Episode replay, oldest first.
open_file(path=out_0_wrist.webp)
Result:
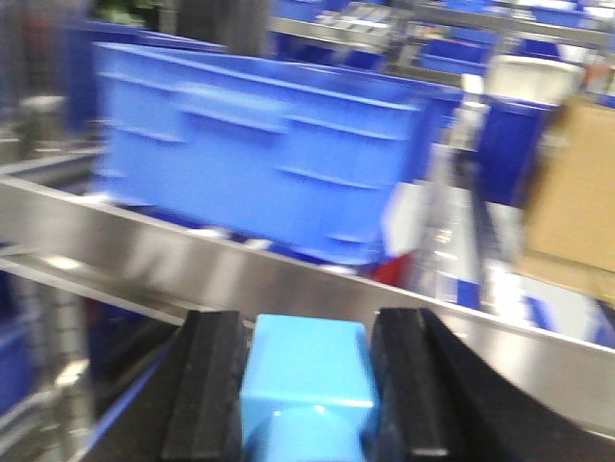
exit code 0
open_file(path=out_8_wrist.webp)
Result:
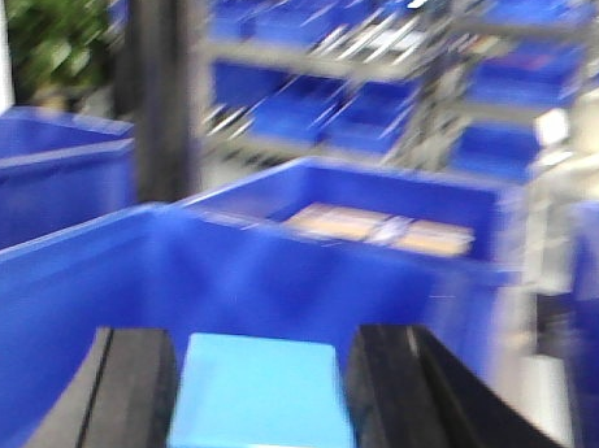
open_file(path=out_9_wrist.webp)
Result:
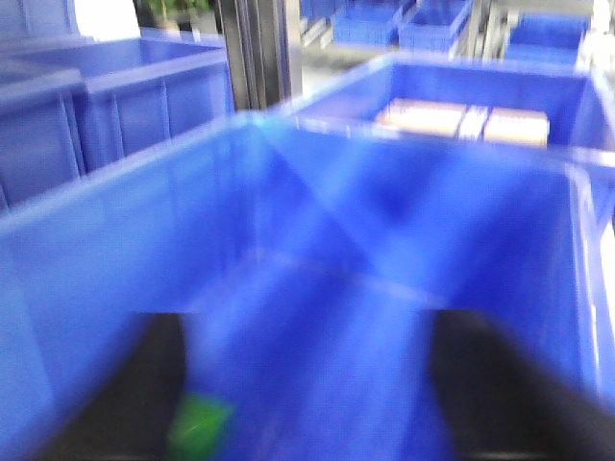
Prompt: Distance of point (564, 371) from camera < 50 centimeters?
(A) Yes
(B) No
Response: (A) Yes

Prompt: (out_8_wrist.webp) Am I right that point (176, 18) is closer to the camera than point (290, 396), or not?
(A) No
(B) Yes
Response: (A) No

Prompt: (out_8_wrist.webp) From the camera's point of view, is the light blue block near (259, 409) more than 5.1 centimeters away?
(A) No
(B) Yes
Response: (B) Yes

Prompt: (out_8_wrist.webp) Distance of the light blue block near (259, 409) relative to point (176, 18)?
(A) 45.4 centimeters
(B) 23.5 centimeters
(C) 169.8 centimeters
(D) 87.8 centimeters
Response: (D) 87.8 centimeters

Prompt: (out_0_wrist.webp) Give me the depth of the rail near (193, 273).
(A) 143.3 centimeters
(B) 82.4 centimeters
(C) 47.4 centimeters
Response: (C) 47.4 centimeters

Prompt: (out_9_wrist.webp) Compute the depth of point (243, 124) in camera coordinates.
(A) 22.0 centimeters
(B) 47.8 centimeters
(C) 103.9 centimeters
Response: (B) 47.8 centimeters

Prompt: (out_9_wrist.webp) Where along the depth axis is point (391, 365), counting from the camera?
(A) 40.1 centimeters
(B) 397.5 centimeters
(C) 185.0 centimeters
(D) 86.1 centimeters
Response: (A) 40.1 centimeters

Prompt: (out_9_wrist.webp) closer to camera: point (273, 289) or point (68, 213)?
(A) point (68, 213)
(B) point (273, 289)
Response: (A) point (68, 213)

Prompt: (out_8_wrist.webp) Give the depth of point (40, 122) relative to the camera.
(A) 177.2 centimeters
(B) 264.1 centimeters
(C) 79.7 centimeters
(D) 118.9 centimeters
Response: (D) 118.9 centimeters

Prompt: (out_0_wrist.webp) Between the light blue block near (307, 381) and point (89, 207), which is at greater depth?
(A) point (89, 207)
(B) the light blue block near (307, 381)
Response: (A) point (89, 207)

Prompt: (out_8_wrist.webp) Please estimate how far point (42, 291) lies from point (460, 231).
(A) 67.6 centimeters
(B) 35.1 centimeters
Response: (A) 67.6 centimeters

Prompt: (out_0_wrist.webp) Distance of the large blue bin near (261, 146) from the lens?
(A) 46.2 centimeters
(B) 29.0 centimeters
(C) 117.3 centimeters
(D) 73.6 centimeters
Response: (A) 46.2 centimeters

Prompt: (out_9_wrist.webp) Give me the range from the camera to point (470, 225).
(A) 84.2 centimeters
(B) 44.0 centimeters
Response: (B) 44.0 centimeters

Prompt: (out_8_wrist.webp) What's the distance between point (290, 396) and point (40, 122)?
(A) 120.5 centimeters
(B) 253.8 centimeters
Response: (A) 120.5 centimeters

